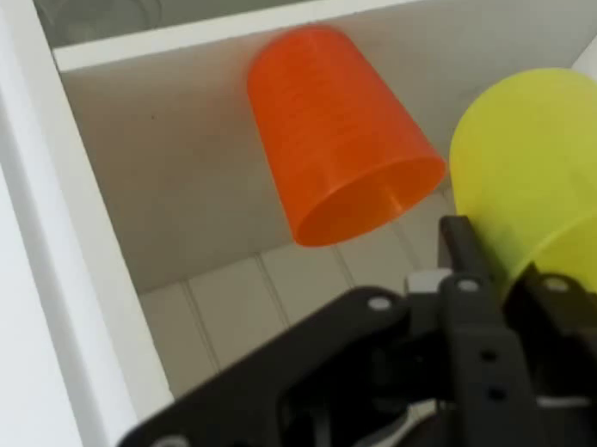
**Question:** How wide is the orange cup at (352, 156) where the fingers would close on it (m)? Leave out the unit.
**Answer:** 0.063

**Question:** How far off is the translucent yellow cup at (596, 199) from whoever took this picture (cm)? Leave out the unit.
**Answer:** 13.8

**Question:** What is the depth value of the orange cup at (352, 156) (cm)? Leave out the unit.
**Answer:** 25.1

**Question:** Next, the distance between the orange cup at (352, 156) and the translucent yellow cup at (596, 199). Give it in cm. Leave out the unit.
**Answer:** 12.7

